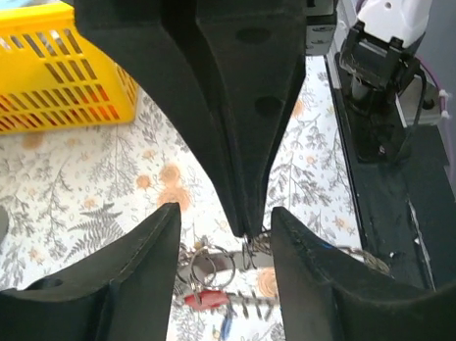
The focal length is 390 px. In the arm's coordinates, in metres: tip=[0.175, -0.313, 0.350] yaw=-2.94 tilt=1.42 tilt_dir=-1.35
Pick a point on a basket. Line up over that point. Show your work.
Basket: pixel (7, 71)
Spot straight below the gripper: (227, 223)
Gap right in the image ≈ -0.289 m
Gap up in the image ≈ 0.276 m
Image right, in the arm's axes = (cos(yaw), sin(yaw)) = (cos(-2.94), sin(-2.94)) = (-0.980, -0.200)
Image up, in the arm's axes = (-sin(yaw), cos(yaw)) = (0.200, -0.980)
Move = gap right · image right + gap up · image up = -0.289 · (-0.980, -0.200) + 0.276 · (0.200, -0.980) = (0.338, -0.213) m
Target = tip + move = (0.175, -0.313) + (0.338, -0.213) = (0.513, -0.526) m
Distance to move = √(0.338² + (-0.213)²) = 0.400 m
Already lined up (within 0.02 m)? 0.400 ≥ 0.02, so no
